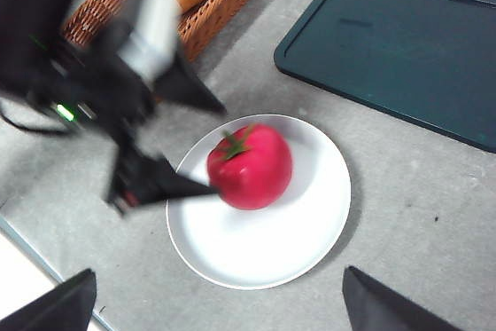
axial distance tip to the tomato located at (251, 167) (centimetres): 21.5
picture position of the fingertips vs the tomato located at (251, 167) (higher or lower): lower
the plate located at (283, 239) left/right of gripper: right
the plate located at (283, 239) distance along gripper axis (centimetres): 22.8
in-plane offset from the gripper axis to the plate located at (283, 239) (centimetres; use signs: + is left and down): -6.0, 11.2
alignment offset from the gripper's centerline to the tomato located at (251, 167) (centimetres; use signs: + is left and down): -2.6, 3.6
